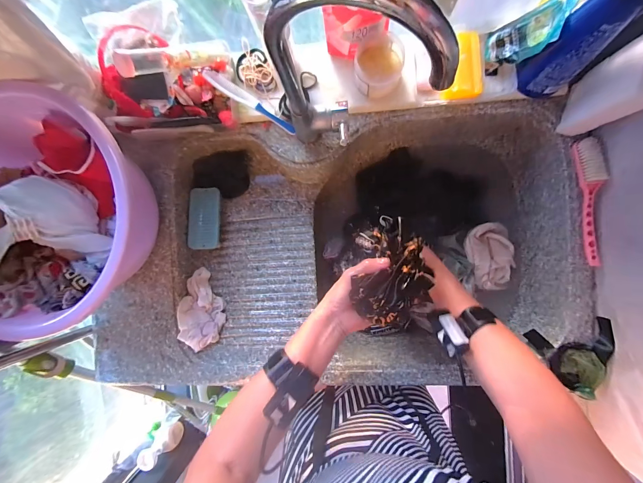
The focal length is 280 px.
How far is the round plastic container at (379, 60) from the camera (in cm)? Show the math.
Opposite edges: (379, 31), (379, 98)
Real size across the line of sight ≈ 11.8 cm
Size in pixels = 98 − 31 = 67 px
Depth = focal length × real size ÷ size in pixels = 280 × 11.8 ÷ 67 = 49.3 cm
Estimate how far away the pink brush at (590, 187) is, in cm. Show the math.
Opposite edges: (584, 137), (599, 266)
Real size across the line of sight ≈ 22.3 cm
Size in pixels = √((599 − 584)² + (266 − 137)²) = 130 px
Depth = focal length × real size ÷ size in pixels = 280 × 22.3 ÷ 130 = 48.0 cm
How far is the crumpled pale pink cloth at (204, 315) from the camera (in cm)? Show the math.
Opposite edges: (209, 271), (183, 343)
Real size across the line of sight ≈ 16.1 cm
Size in pixels = √((209 − 183)² + (343 − 271)²) = 77 px
Depth = focal length × real size ÷ size in pixels = 280 × 16.1 ÷ 77 = 58.5 cm
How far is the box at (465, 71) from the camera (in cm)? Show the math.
Opposite edges: (474, 31), (454, 100)
Real size across the line of sight ≈ 12.5 cm
Size in pixels = √((474 − 454)² + (100 − 31)²) = 72 px
Depth = focal length × real size ÷ size in pixels = 280 × 12.5 ÷ 72 = 48.6 cm
